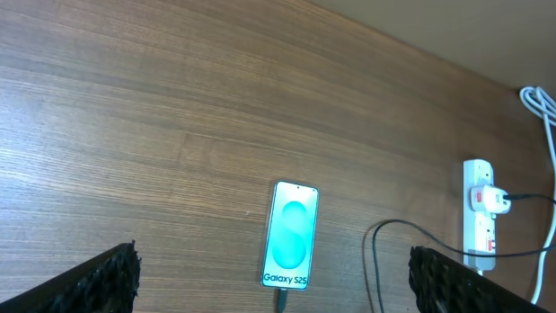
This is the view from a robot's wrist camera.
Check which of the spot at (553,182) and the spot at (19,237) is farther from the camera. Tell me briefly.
Probably the spot at (553,182).
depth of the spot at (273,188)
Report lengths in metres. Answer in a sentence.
It's 0.43 meters away.
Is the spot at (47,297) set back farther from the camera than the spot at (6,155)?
no
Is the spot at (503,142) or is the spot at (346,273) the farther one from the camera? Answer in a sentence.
The more distant is the spot at (503,142).
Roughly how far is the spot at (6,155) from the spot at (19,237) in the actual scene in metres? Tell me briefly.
roughly 0.09 meters
